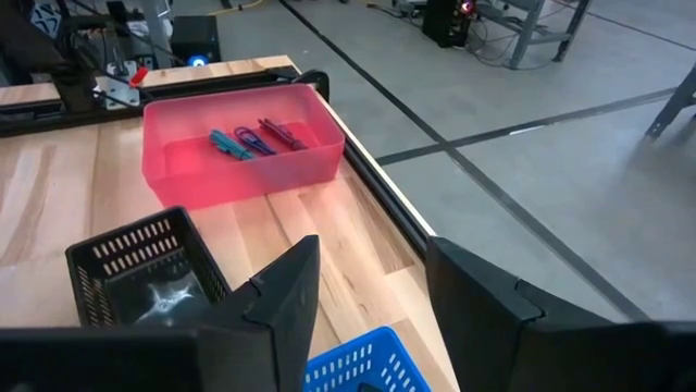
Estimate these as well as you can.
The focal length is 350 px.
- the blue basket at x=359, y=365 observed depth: 30.5 cm
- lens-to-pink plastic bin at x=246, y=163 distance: 43.4 cm
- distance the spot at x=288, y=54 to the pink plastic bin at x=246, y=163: 280.7 cm
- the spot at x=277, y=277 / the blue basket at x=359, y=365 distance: 26.4 cm
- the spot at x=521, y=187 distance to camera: 186.0 cm
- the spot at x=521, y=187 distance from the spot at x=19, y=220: 195.0 cm
